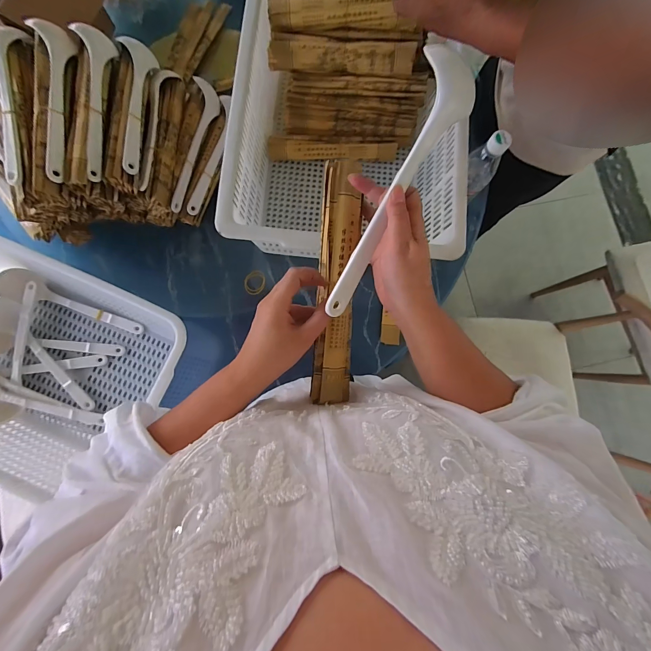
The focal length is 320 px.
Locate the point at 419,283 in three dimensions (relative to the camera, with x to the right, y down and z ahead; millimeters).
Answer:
(88, -39, 301)

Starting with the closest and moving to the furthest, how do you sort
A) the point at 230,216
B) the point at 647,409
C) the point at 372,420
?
the point at 372,420 → the point at 230,216 → the point at 647,409

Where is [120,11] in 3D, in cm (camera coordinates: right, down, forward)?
(-47.5, -72.9, 74.9)

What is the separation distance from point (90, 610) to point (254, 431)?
13.9cm

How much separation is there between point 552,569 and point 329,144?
71.8 centimetres

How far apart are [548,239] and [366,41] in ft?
4.614

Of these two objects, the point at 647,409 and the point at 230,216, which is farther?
the point at 647,409

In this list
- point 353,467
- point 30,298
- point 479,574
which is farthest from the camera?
point 30,298

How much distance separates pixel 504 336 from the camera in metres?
1.037

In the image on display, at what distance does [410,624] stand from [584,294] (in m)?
1.729

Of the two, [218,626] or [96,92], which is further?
[96,92]

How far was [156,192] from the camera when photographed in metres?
0.549

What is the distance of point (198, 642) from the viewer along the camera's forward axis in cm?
15.0

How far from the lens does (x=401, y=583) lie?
169 mm

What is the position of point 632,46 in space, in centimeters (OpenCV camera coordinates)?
(47.7, -43.4, 50.3)

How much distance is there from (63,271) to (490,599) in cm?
77.4

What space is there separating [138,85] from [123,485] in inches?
24.62

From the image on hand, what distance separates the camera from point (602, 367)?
4.512 ft

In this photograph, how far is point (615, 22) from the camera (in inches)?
20.26

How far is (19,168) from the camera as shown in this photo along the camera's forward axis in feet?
1.586

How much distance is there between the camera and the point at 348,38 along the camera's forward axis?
0.608 m

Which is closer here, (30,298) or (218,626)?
(218,626)

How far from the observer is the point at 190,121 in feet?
2.024
